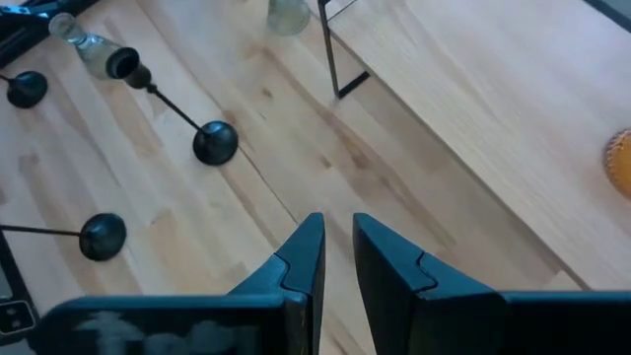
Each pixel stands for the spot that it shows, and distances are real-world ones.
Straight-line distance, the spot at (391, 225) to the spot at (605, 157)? about 22.2 centimetres
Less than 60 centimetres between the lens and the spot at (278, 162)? yes
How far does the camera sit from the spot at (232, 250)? about 43.2 centimetres
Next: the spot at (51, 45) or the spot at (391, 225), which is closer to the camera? the spot at (391, 225)
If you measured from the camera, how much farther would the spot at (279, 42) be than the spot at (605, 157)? about 24.5 centimetres
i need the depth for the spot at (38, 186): about 49.7 centimetres
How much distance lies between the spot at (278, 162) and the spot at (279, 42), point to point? about 19.8 centimetres
